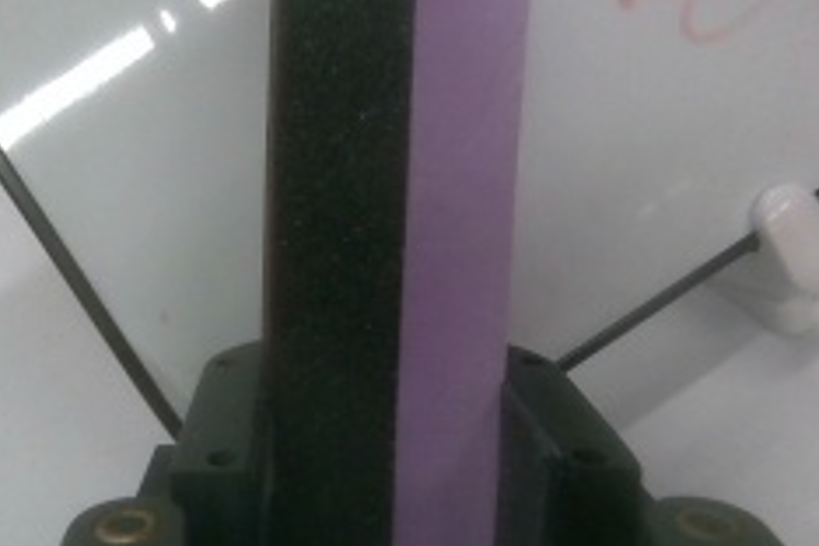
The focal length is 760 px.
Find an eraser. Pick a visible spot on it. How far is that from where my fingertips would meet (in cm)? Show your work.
Where the fingertips would meet: at (366, 407), depth ≈ 11.4 cm
Eraser: at (397, 253), depth ≈ 8.5 cm
Ahead = object depth - fingertip depth = 8.5 - 11.4 = -2.9 cm
Right of the fingertips ≈ 0.1 cm
Down from the fingertips ≈ -1.9 cm
Total distance = √(ahead² + right² + down²) = √((-2.9)² + 0.1² + (-1.9)²) = 3.5 cm
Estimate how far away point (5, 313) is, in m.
0.255
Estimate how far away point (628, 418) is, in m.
0.168
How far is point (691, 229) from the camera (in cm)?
15.0
